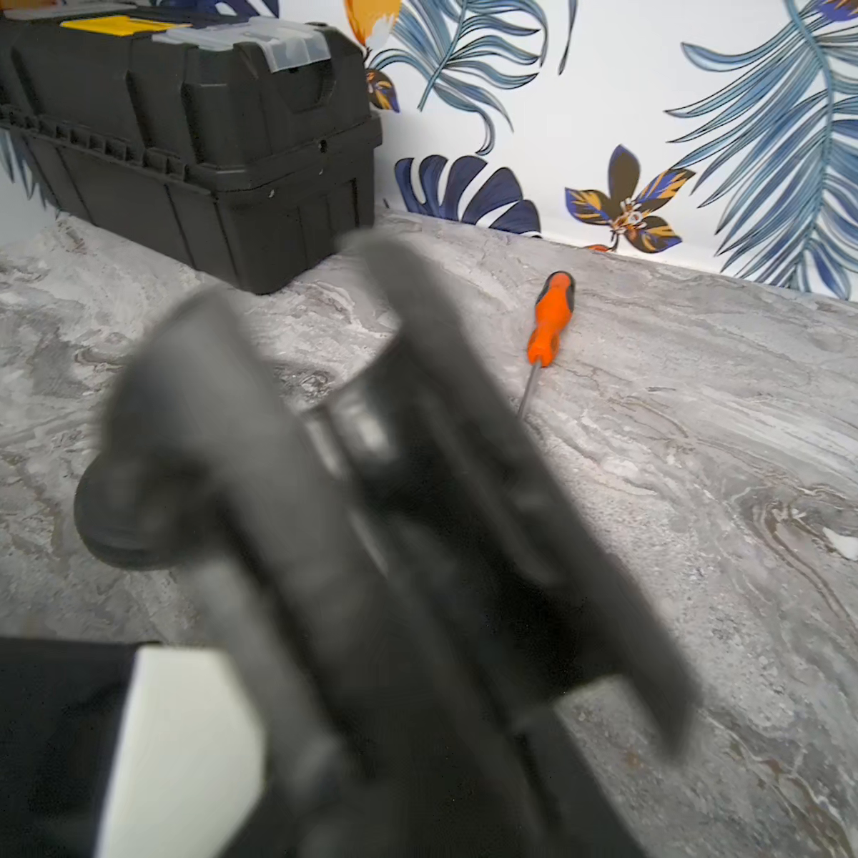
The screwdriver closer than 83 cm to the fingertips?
Yes

